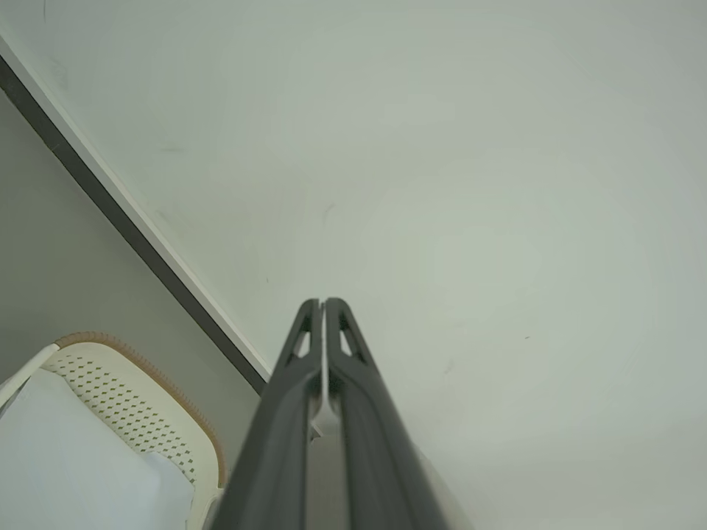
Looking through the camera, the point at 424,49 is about 20 inches away.
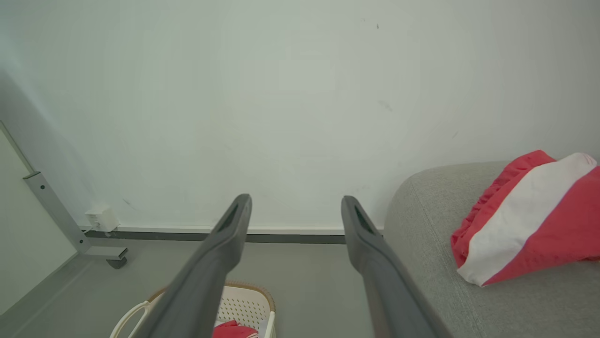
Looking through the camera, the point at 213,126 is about 25 inches away.
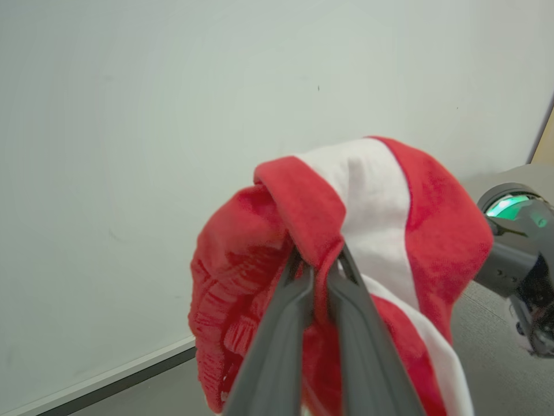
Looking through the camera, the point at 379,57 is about 24 inches away.
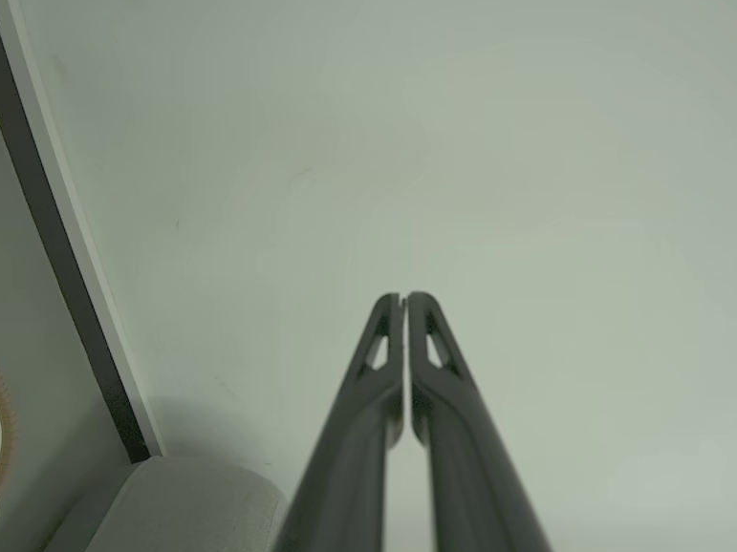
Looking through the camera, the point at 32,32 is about 21 inches away.
